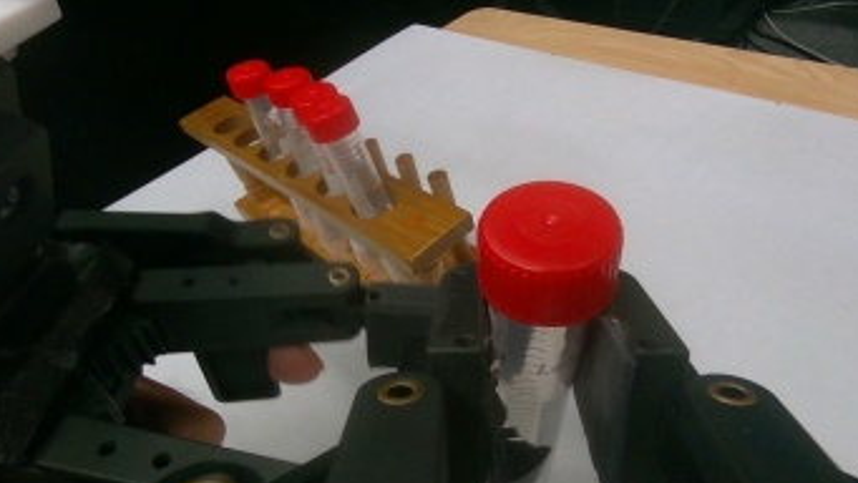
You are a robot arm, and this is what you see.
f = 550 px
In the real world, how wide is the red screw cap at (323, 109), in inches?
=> Approximately 0.7 in.
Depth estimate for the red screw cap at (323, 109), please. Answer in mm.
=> Approximately 212 mm.
